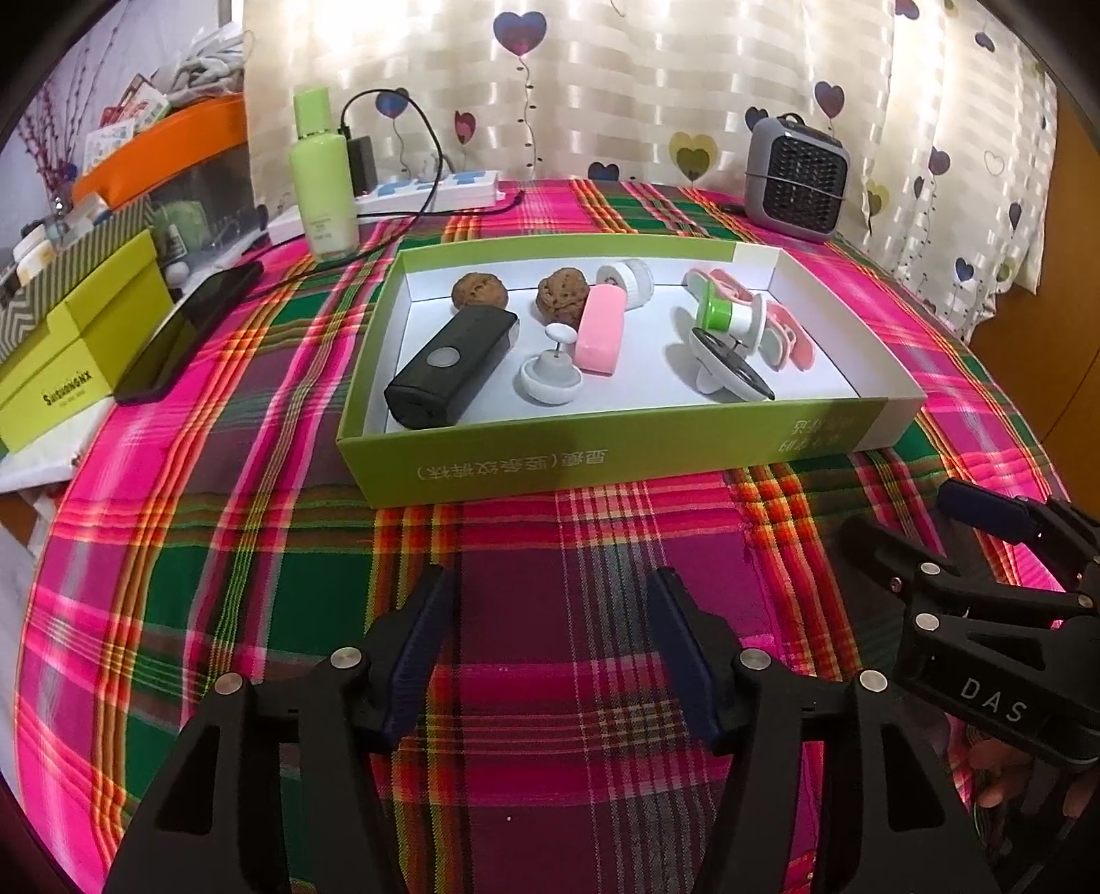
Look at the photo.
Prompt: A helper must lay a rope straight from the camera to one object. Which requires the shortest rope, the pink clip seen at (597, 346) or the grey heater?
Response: the pink clip

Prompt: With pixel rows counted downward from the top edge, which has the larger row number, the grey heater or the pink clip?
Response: the pink clip

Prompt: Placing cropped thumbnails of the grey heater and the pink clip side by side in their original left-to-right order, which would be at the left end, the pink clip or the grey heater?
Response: the pink clip

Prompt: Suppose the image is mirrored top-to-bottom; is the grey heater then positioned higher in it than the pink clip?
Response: no

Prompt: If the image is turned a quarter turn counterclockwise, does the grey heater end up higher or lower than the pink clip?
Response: higher

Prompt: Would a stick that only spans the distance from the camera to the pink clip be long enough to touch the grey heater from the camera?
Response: no

